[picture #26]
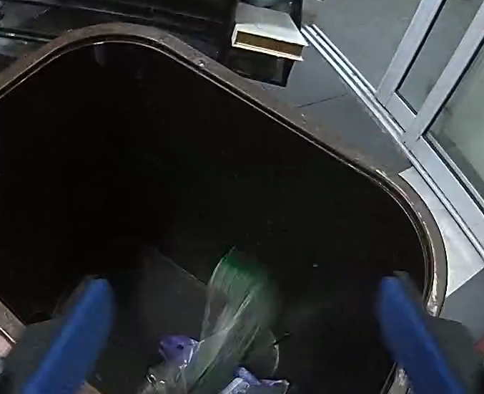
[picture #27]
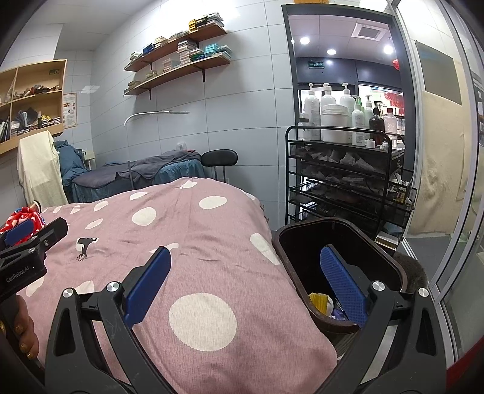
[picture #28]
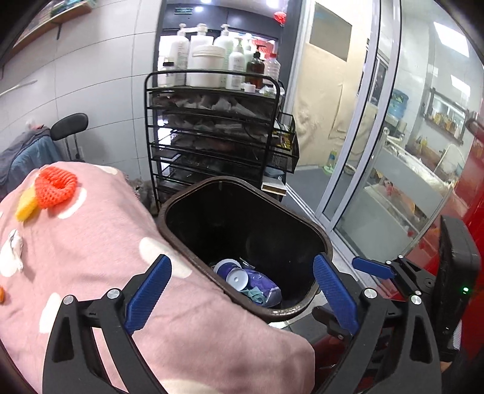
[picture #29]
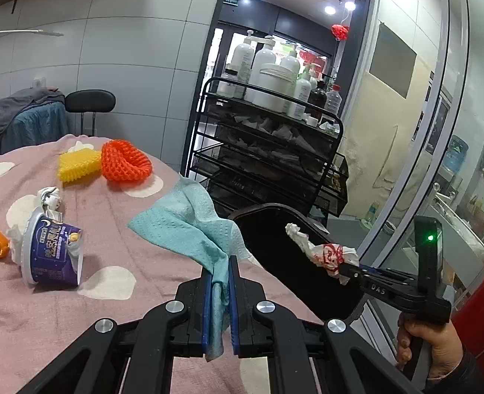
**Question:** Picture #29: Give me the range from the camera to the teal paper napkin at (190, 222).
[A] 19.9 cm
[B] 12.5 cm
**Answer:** [B] 12.5 cm

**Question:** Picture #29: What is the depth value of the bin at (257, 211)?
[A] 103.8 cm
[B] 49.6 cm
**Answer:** [B] 49.6 cm

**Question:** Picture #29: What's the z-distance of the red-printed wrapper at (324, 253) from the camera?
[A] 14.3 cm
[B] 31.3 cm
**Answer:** [B] 31.3 cm

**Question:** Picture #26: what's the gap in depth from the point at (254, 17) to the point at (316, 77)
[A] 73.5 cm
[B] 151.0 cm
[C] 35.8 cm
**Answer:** [A] 73.5 cm

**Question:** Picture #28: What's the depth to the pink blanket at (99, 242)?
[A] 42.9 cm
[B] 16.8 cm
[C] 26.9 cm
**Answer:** [B] 16.8 cm

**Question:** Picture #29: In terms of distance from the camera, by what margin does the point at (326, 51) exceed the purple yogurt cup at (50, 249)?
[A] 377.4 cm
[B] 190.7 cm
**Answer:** [A] 377.4 cm

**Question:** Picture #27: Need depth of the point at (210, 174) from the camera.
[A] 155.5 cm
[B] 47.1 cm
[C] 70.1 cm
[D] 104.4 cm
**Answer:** [A] 155.5 cm

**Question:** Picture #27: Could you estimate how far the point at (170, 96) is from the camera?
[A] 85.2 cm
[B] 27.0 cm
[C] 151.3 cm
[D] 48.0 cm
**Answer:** [C] 151.3 cm

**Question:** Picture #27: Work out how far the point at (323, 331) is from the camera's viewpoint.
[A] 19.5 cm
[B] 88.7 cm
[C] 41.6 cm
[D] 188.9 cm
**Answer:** [A] 19.5 cm

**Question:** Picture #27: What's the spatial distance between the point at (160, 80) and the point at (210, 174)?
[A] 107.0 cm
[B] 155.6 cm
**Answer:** [A] 107.0 cm

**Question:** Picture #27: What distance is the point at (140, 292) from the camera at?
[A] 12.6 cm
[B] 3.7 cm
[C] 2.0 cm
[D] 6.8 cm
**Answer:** [D] 6.8 cm

